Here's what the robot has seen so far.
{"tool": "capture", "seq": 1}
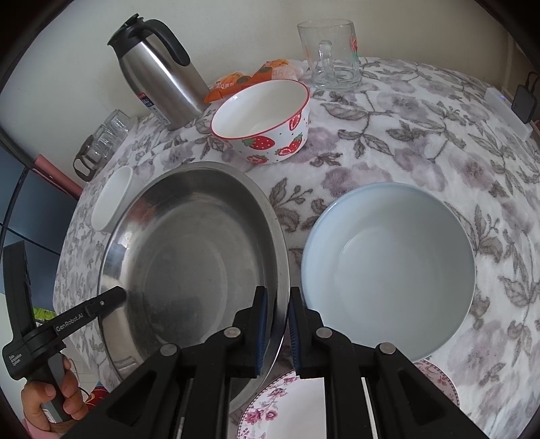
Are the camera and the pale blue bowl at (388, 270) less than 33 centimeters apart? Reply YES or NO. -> YES
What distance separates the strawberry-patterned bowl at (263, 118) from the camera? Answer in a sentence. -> It's roughly 25.7 centimeters from the lens.
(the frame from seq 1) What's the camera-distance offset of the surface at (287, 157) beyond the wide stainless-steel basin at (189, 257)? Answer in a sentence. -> The surface at (287, 157) sits 3.9 centimeters further back.
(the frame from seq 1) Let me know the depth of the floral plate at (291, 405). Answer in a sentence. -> I'd estimate 12.8 centimeters.
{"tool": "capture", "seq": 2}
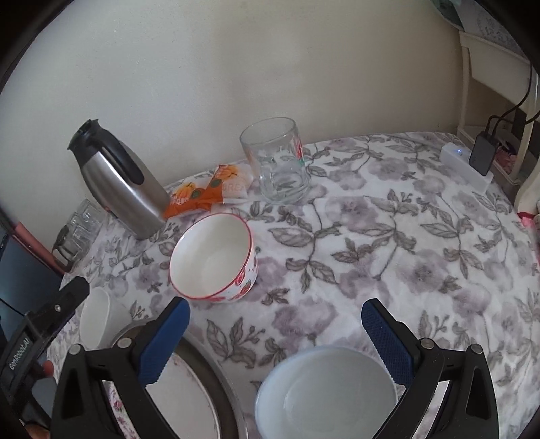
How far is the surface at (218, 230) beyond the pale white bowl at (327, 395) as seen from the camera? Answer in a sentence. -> The surface at (218, 230) is 13.1 centimeters farther back.
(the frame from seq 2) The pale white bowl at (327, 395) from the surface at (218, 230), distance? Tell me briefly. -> Around 24.2 centimeters, point to point.
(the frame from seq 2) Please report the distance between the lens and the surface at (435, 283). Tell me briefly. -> Around 18.6 centimeters.
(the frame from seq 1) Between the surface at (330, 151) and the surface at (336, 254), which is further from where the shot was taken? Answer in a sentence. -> The surface at (330, 151) is more distant.
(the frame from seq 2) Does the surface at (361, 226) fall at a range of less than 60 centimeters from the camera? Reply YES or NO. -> YES
